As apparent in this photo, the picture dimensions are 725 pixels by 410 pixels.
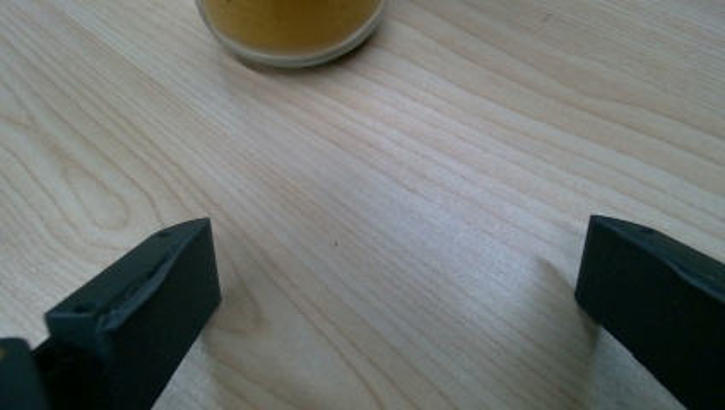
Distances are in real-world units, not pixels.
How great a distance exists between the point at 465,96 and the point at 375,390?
90mm

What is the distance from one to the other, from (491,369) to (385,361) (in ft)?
0.081

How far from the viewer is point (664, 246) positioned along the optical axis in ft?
0.221

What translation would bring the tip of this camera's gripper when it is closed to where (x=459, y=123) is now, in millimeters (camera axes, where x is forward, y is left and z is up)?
(3, -21, 34)

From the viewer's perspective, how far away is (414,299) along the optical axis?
0.092m

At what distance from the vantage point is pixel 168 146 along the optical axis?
0.370 feet

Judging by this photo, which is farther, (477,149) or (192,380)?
(477,149)

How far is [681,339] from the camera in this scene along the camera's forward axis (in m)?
0.062

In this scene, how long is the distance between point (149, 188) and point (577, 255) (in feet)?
0.392

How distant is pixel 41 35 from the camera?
0.137 meters

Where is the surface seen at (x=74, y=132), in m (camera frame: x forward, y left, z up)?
(0.116, 0.090, 0.023)

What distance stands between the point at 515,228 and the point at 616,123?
0.051 meters

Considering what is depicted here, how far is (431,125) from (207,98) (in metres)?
0.073

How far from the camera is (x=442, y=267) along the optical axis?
0.095m

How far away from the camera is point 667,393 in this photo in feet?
0.269

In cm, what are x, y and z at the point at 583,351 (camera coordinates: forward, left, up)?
(8.7, -5.3, -3.4)

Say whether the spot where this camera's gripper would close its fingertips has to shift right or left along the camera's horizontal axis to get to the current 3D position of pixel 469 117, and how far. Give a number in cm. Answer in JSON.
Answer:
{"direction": "right", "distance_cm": 2.5}

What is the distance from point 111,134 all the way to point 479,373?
0.411 ft

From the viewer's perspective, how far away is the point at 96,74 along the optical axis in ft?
0.417

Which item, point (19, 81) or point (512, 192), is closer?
point (512, 192)

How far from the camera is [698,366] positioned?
59mm

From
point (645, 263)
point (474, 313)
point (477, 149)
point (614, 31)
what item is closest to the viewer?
point (645, 263)

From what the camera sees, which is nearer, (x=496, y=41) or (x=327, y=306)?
(x=327, y=306)

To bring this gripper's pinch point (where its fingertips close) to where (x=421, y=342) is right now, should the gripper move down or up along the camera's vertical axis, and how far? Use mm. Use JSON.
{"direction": "down", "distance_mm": 24}

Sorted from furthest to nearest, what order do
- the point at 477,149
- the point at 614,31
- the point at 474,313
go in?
the point at 614,31, the point at 477,149, the point at 474,313

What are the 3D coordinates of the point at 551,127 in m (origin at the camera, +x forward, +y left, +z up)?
(0.114, -0.059, 0.024)

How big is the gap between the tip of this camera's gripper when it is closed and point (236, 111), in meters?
0.062
